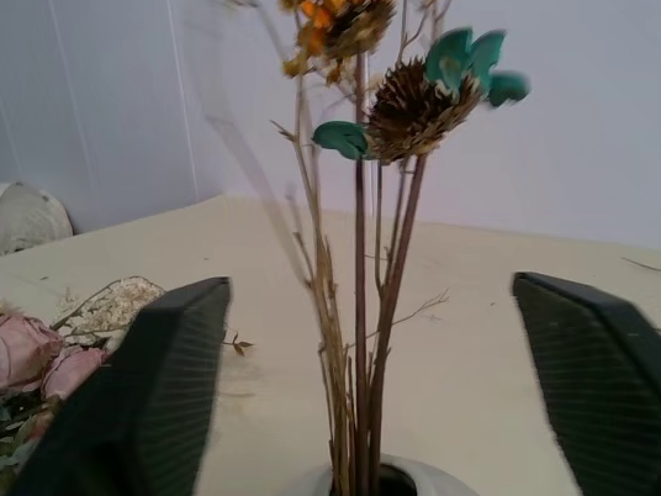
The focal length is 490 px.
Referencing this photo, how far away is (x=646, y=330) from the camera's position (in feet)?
0.230

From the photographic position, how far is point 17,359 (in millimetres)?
225

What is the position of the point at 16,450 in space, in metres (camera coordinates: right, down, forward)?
(-0.142, 0.092, 0.213)

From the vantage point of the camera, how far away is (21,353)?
226 millimetres

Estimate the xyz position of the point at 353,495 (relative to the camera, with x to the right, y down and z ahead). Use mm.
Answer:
(6, 62, 118)

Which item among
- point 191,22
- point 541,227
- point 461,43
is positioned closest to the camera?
point 461,43

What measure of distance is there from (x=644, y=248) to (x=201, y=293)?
56.8 cm

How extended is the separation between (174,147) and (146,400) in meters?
0.853

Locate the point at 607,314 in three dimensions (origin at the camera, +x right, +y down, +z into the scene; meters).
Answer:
(0.043, 0.010, 0.074)

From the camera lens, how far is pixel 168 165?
2.857 ft

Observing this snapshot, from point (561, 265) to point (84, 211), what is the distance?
0.921 metres

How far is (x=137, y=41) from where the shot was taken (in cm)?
81.1

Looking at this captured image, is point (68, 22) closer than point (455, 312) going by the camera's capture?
No

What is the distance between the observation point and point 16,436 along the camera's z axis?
0.221 metres

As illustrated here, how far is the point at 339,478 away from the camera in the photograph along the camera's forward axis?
12.1 centimetres

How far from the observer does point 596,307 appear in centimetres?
7.5

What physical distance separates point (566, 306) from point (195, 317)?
0.063 m

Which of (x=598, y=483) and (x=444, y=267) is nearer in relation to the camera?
(x=598, y=483)

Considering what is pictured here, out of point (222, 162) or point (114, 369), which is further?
point (222, 162)

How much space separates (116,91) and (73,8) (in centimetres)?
15.3

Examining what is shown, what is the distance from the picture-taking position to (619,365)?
2.65 inches

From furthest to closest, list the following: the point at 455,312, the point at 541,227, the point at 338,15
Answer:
1. the point at 541,227
2. the point at 455,312
3. the point at 338,15
